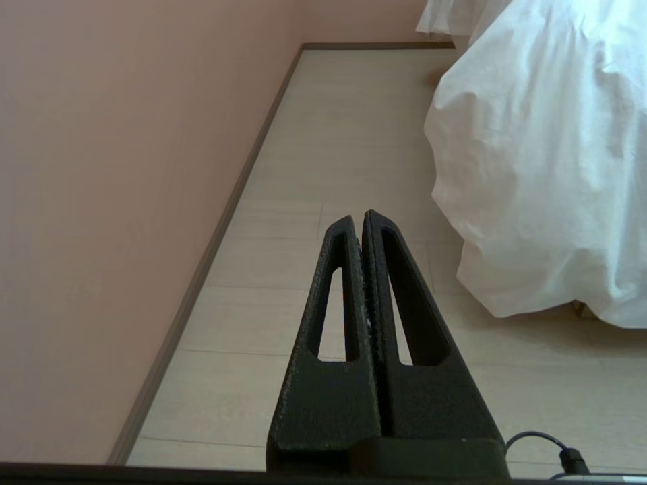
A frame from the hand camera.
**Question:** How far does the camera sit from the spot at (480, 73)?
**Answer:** 69.3 cm

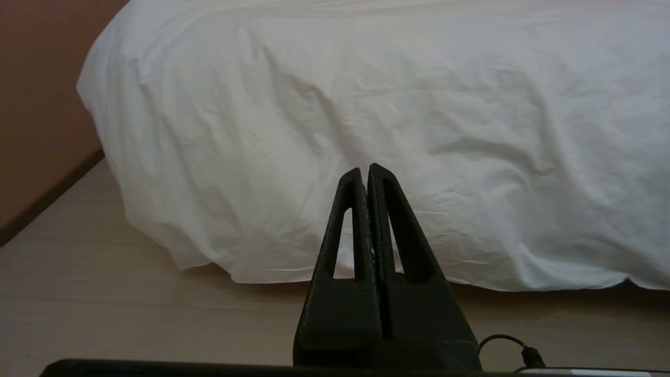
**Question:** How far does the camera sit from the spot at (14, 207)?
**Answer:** 109.0 cm

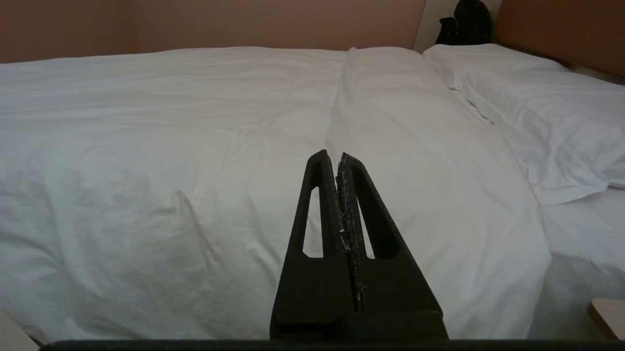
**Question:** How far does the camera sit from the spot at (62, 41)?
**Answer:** 207.3 cm

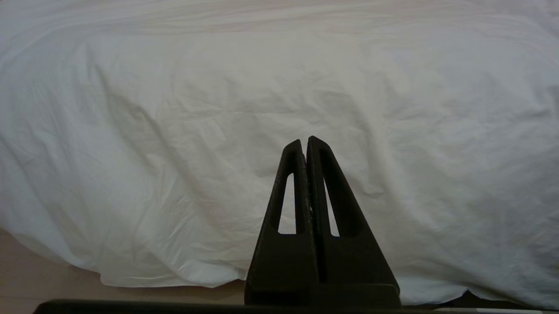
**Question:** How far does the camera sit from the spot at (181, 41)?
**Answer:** 47.1 cm

